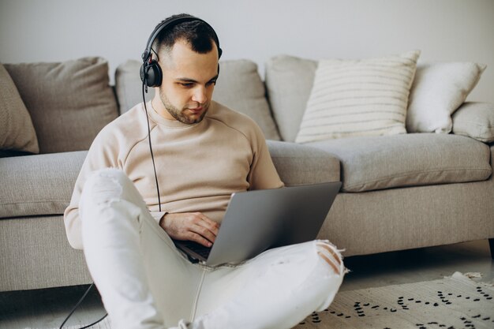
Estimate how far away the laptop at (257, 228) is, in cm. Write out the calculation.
Edges: (173, 242), (339, 188)
Actual span ~ 38.1 cm
Span in the image = sqrt((339 - 173)**2 + (242 - 188)**2) = 175 px
Focal length ~ 540 px
Distance = focal length * actual span / span in the image = 540 * 38.1 / 175 = 117.6 cm
